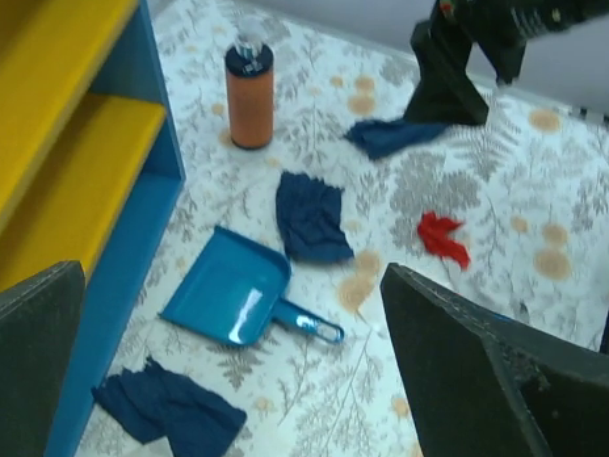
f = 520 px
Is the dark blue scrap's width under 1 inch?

no

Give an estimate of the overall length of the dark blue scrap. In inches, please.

5.2

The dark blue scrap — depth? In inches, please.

19.3

